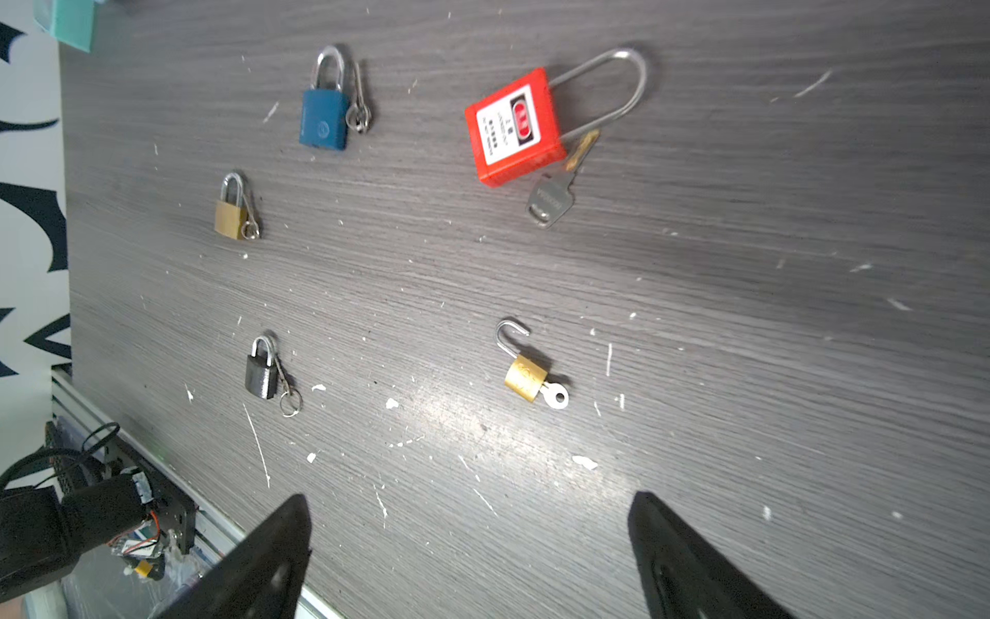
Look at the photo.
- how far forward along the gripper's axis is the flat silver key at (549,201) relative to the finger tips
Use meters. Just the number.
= 0.134
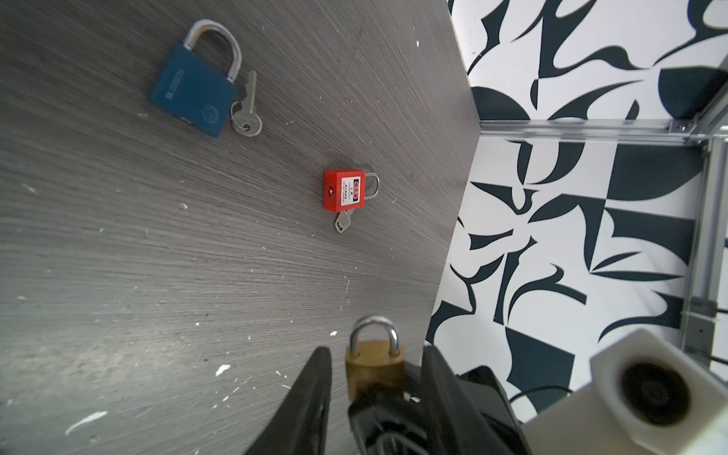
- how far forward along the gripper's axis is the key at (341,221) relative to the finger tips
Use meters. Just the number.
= 0.204
